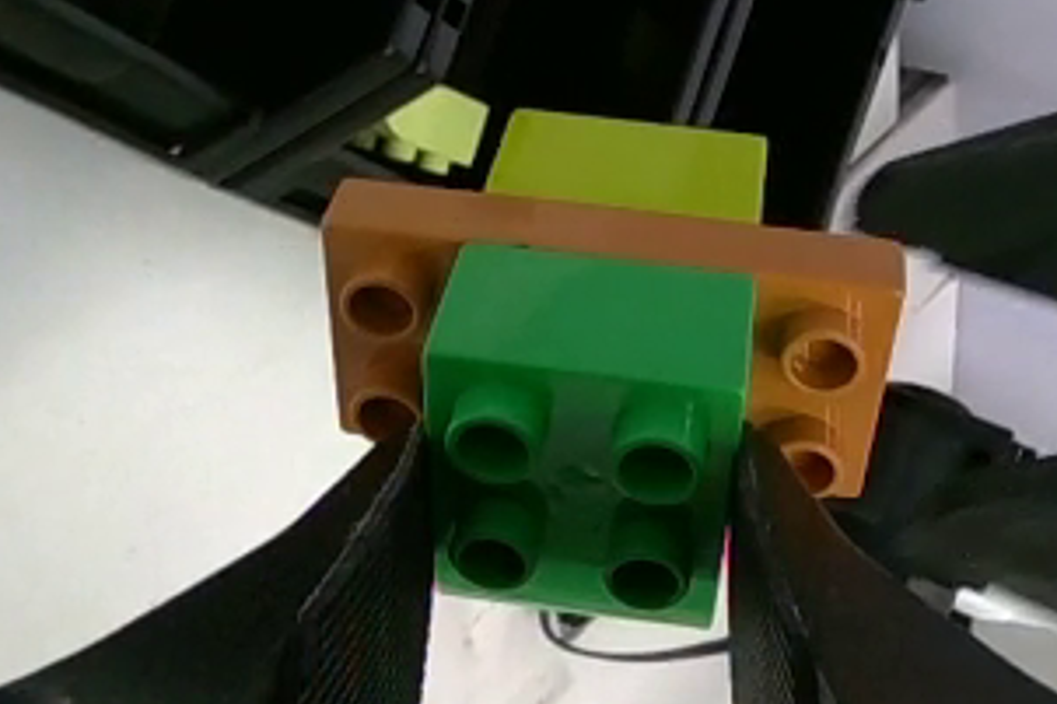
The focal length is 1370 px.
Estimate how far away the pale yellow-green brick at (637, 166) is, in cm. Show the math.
Actual span: about 3.1 cm
Opposite edges: (498, 150), (766, 181)
Apparent span = sqrt((766 - 498)^2 + (181 - 150)^2) = 270 px
Distance from the camera = focal length * actual span / apparent span = 1370 * 3.1 / 270 = 15.7 cm
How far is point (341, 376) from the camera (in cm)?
15.3
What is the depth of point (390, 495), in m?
0.12
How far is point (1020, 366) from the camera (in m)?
0.86
